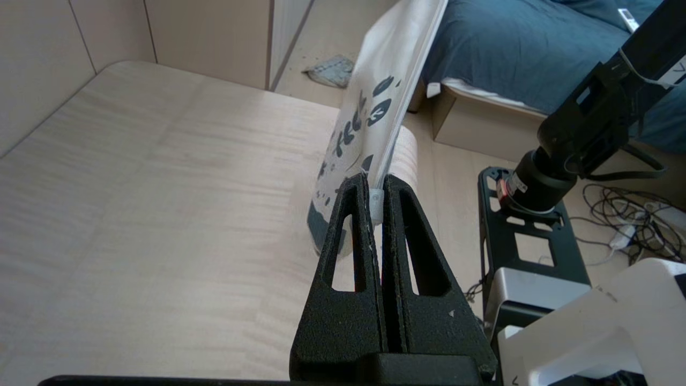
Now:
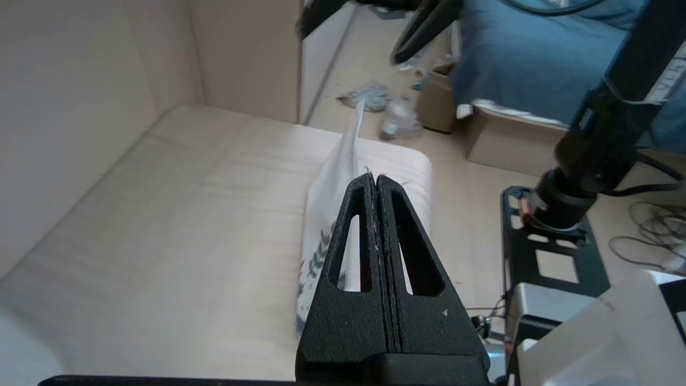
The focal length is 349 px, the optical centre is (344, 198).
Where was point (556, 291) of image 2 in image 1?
[535, 276]
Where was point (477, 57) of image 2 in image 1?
[449, 33]
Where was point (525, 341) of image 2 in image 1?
[507, 327]
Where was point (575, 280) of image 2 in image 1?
[551, 263]
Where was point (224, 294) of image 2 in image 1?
[180, 294]
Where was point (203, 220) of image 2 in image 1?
[152, 202]
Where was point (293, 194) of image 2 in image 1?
[263, 171]
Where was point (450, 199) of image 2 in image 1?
[418, 179]
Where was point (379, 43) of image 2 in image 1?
[346, 15]
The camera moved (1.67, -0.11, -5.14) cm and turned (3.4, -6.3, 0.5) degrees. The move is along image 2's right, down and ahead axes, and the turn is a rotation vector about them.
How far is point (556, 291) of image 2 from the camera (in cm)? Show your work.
In image 1: (535, 276)
Lens distortion: small
With the camera's turn undone = (535, 276) rotated by (-3.4, 6.3, -0.5) degrees = (593, 303)
Disparity in x = 593 - 556 = 37 px
Pixels from centre = 593 - 344 = 249 px
Depth = (focal length · move right - pixels from centre · move ahead) / disparity = (349 · 1.67 - 249 · (-5.14)) / 37 = (582.83 - (-1279.86)) / 37 = 1862.69 / 37 = 50.3 cm
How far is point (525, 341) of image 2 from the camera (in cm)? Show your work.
In image 1: (507, 327)
Lens distortion: small
With the camera's turn undone = (507, 327) rotated by (-3.4, 6.3, -0.5) degrees = (563, 358)
Disparity in x = 563 - 525 = 38 px
Pixels from centre = 563 - 344 = 219 px
Depth = (focal length · move right - pixels from centre · move ahead) / disparity = (349 · 1.67 - 219 · (-5.14)) / 38 = (582.83 - (-1125.66)) / 38 = 1708.49 / 38 = 45.0 cm
